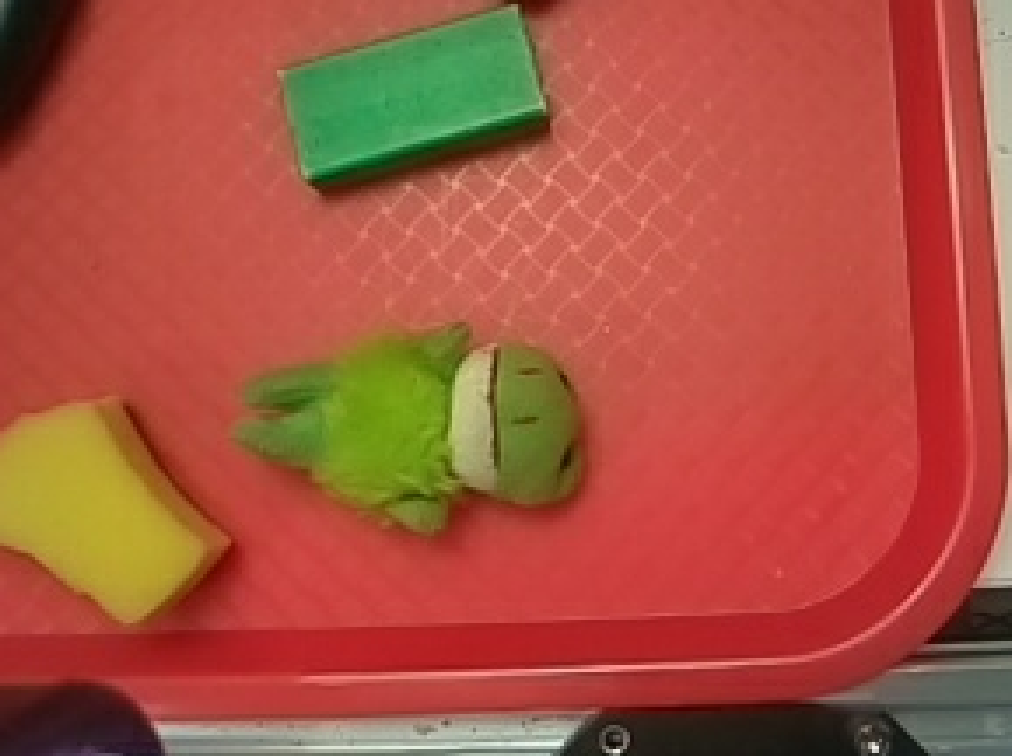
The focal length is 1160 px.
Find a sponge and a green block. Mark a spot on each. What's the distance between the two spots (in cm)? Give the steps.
Sponge: at (89, 509), depth ≈ 26.9 cm
Green block: at (418, 99), depth ≈ 28.0 cm
Difference across the image ≈ 12.4 cm
Depth difference = 28.0 - 26.9 = 1.1 cm
Total distance = sqrt(difference across the image^2 + depth difference^2) = sqrt(12.4^2 + 1.1^2) = 12.4 cm
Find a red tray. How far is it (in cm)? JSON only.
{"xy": [936, 187], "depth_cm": 28.5}
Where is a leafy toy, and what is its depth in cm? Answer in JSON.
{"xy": [425, 421], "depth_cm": 26.0}
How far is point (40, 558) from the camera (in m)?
0.275
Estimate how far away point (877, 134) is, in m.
0.295
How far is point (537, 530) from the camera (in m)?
0.289
